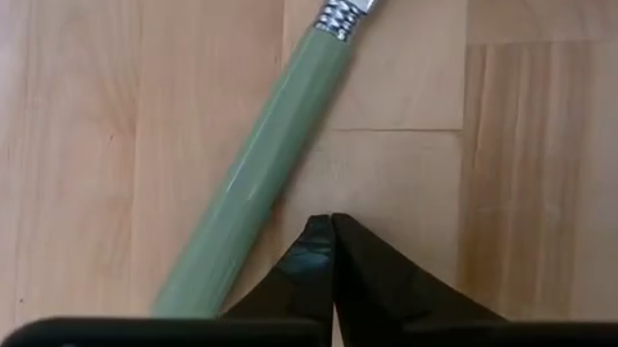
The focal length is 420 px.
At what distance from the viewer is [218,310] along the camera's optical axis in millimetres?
102

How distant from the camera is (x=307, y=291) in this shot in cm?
6.6

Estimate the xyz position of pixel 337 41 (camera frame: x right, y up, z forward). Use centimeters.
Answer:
(0.6, 3.0, 9.4)

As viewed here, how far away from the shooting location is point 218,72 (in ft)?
0.337

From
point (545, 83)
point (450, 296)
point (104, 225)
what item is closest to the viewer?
point (450, 296)

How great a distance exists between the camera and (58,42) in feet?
0.382

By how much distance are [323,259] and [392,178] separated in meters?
0.028

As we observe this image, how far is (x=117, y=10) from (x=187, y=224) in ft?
0.205

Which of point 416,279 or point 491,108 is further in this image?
point 491,108

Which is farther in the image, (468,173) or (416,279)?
(468,173)

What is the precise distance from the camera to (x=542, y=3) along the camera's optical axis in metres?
0.089

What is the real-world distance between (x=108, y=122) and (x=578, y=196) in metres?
0.115

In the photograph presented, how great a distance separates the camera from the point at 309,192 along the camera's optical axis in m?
0.100

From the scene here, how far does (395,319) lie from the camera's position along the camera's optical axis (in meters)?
0.061

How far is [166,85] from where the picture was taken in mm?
106

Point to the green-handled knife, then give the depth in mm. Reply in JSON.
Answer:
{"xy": [258, 177], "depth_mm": 96}

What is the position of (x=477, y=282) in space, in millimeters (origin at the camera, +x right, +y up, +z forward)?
(37, -24, 93)

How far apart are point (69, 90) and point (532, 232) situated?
0.124 metres
